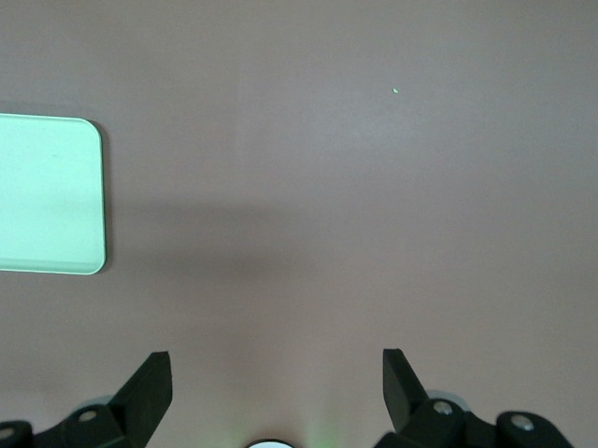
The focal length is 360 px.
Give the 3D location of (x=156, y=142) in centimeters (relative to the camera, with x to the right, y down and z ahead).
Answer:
(-24.0, -13.8, 59.7)

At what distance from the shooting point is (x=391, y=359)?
14.0 cm

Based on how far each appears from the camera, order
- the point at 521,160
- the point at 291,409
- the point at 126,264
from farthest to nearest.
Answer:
the point at 291,409 > the point at 126,264 > the point at 521,160

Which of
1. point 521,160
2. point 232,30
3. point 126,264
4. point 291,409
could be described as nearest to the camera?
point 232,30

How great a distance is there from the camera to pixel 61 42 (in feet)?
1.861

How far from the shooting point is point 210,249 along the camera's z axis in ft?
2.074

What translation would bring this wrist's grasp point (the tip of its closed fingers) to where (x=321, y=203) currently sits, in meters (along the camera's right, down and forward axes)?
(0.046, -0.096, 0.452)

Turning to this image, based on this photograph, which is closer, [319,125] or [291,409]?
[319,125]

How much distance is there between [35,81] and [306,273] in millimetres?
543

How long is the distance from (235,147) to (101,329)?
1.372ft

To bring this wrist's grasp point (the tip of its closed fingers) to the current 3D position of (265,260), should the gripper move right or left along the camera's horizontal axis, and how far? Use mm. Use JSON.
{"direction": "left", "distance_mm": 52}

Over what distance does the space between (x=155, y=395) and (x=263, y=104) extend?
1.708 ft

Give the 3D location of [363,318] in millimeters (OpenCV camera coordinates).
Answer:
(112, 169, 656)

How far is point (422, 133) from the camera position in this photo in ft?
1.942

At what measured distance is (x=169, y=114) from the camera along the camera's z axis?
1.928 ft

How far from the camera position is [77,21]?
562 millimetres

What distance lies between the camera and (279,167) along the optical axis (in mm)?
604

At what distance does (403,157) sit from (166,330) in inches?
20.54

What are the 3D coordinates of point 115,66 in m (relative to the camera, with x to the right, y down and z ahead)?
(-0.298, -0.255, 0.574)

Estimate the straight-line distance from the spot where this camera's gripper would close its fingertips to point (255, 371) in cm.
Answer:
56.3

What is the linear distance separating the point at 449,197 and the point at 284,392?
1.541 feet

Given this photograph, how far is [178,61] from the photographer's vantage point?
572 millimetres

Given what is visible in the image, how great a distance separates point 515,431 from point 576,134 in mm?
670

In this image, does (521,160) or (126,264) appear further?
(126,264)

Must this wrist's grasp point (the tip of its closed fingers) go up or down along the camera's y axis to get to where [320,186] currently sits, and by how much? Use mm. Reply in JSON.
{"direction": "up", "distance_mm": 126}

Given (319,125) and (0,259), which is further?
(0,259)

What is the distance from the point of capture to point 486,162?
60.0 cm
